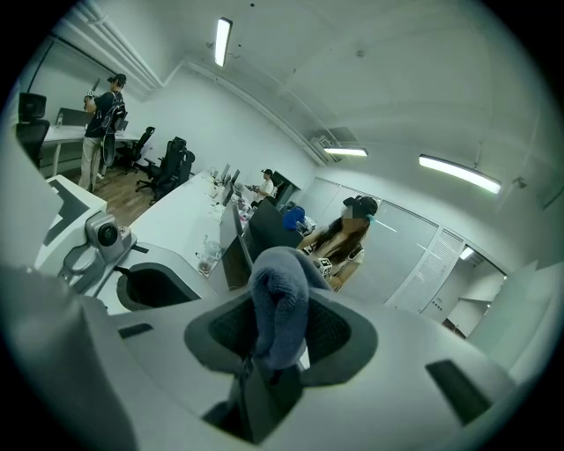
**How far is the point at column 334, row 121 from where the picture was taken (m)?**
approx. 2.592 m

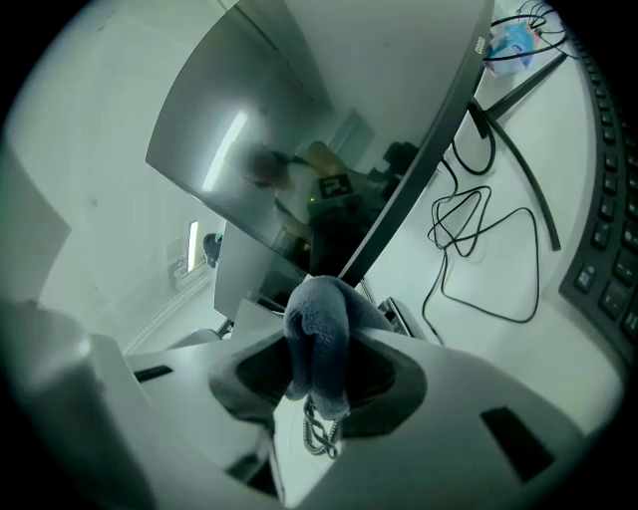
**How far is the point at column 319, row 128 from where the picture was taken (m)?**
approx. 0.095 m

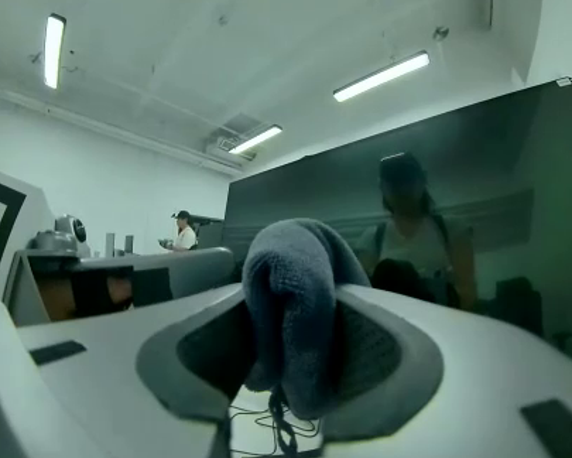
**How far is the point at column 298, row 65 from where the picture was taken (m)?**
approx. 2.265 m

